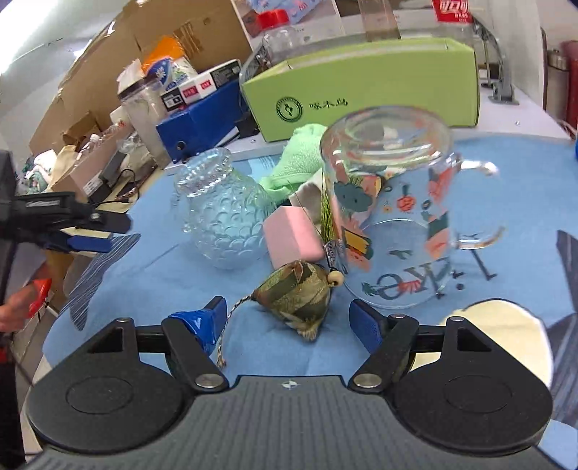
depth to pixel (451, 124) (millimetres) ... 239
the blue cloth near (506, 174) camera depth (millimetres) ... 188
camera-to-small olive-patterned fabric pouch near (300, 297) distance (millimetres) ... 151
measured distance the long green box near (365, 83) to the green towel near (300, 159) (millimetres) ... 118
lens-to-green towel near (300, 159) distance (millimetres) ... 235
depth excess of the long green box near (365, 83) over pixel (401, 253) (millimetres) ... 126
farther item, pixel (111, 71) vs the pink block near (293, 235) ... pixel (111, 71)
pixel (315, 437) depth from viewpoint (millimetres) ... 40
